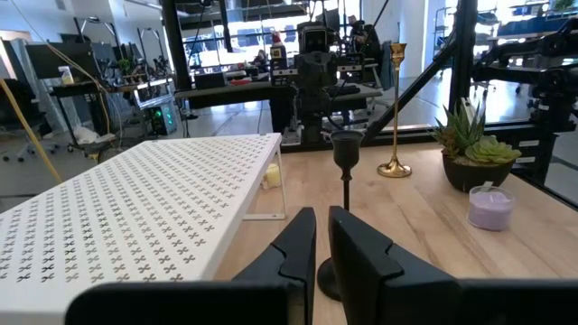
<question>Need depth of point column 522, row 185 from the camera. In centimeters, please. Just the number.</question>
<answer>49.1</answer>
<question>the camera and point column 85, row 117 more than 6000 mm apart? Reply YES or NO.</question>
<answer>NO.</answer>
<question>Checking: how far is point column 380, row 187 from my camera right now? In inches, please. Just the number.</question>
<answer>21.3</answer>
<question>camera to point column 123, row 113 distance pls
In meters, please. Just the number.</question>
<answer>4.650</answer>
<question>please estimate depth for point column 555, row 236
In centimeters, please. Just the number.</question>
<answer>36.4</answer>
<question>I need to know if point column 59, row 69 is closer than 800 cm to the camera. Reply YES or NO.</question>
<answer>YES.</answer>
